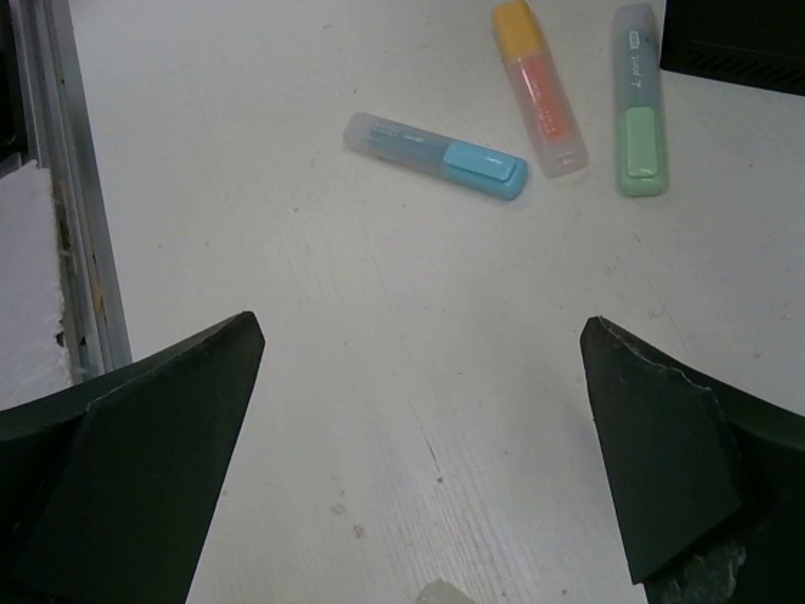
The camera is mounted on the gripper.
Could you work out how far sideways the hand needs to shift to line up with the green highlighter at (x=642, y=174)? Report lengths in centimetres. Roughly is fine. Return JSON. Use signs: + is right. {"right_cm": 11}
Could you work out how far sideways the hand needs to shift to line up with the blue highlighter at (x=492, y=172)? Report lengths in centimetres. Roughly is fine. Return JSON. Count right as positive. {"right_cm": 3}
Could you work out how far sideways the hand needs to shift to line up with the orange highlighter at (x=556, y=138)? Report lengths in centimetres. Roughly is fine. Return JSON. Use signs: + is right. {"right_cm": 7}
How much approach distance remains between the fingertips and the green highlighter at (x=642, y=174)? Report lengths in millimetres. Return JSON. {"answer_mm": 134}
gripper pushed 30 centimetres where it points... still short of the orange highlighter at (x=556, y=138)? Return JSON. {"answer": false}
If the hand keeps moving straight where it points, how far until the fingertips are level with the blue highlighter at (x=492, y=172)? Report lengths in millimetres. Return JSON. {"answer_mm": 151}
